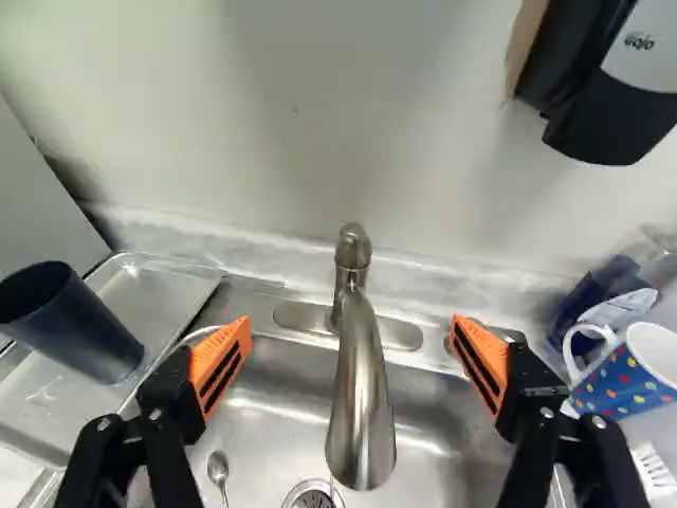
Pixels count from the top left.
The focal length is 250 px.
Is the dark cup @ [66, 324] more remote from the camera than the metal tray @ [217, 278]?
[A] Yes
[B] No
B
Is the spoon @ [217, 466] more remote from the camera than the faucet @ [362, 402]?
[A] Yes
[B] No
A
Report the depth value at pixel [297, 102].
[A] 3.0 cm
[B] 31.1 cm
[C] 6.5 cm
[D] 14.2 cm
B
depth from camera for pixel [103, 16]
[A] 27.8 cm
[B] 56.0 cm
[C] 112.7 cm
A
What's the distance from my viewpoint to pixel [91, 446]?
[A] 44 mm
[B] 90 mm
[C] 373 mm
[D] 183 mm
B
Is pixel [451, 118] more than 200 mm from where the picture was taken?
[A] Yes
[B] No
A
